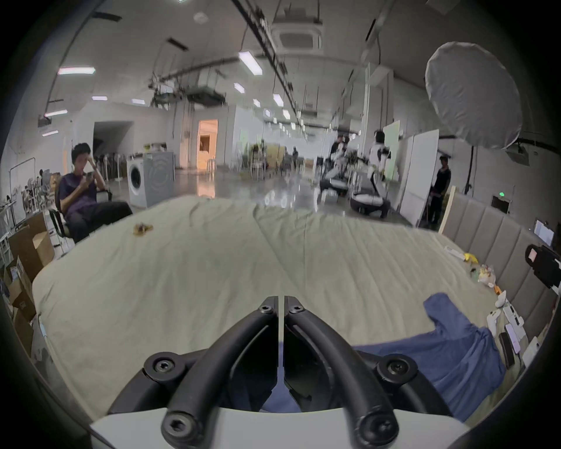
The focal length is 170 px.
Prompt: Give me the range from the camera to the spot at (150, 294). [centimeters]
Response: 27.4 cm

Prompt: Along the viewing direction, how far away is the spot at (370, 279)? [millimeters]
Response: 417 mm

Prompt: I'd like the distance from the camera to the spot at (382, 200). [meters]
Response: 2.442 m

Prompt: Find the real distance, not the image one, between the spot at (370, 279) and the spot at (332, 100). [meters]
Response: 7.969 m

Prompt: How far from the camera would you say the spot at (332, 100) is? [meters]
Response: 5.714 m

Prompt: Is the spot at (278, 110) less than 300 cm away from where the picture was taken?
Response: no

